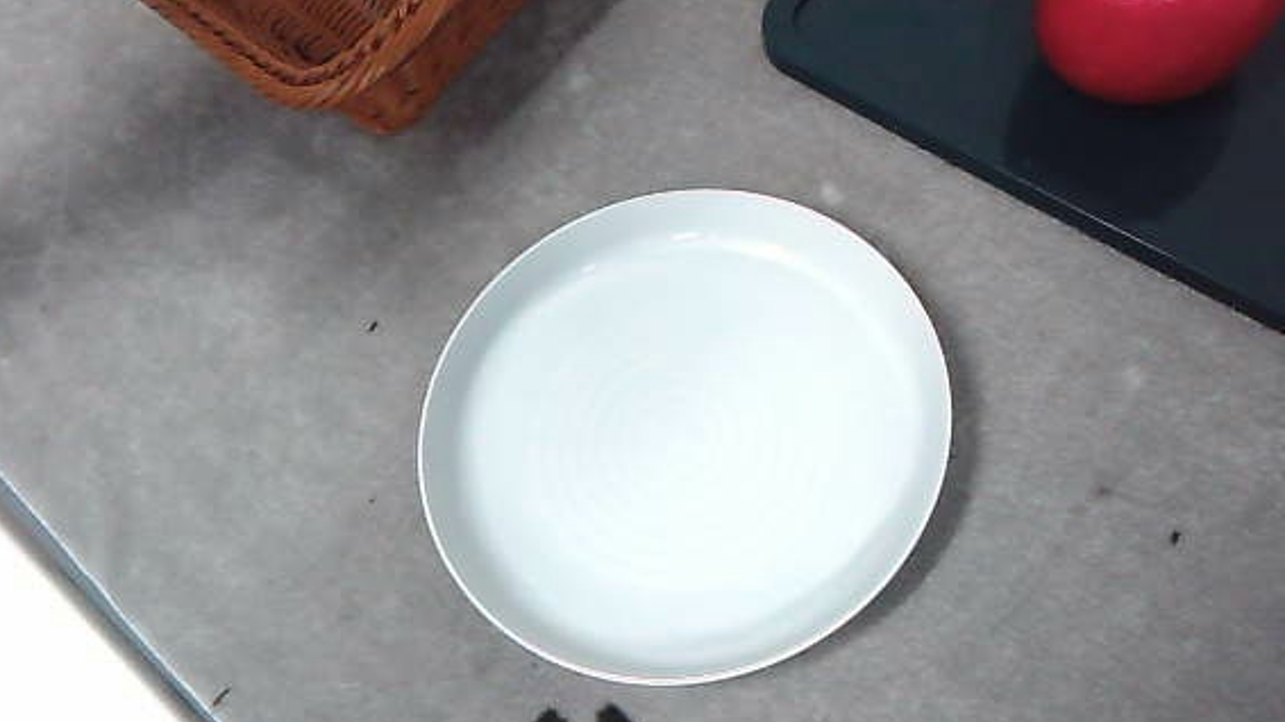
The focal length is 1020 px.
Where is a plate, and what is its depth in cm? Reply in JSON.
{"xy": [689, 432], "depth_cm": 36.8}
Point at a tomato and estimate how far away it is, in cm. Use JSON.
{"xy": [1154, 14], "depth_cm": 31.7}
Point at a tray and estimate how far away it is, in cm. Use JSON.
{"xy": [968, 71], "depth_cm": 38.6}
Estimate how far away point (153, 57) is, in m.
0.516
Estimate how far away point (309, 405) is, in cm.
42.0
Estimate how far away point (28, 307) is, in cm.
48.1
